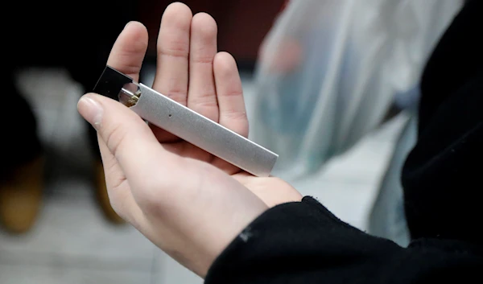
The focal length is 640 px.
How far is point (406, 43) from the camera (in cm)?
41.9
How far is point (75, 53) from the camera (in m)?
0.431
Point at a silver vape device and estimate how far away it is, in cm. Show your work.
Pixel: (187, 124)
Opposite edges: (100, 77), (272, 167)
Apparent size = sqrt((272 - 100)**2 + (167 - 77)**2) = 194 px
True size ~ 9.3 cm
Distance = focal length * true size / apparent size = 640 * 9.3 / 194 = 30.7 cm
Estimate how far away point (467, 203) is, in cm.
29.5
